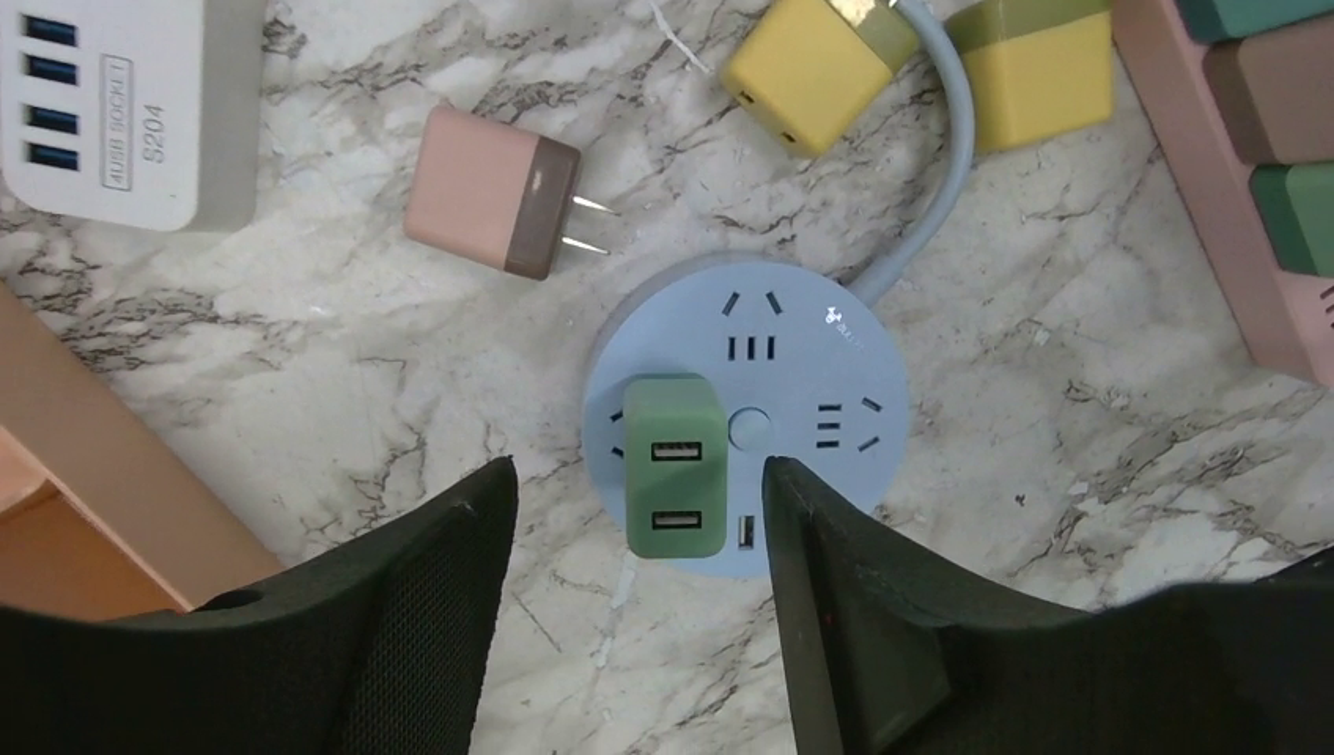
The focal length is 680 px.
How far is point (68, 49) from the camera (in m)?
0.17
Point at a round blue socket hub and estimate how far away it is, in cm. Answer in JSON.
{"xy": [743, 321], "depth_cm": 21.2}
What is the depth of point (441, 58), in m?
0.21
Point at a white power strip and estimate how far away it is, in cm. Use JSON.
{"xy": [131, 74], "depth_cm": 17.6}
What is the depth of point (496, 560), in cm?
12.9
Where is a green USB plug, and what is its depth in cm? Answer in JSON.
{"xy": [674, 408], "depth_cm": 17.0}
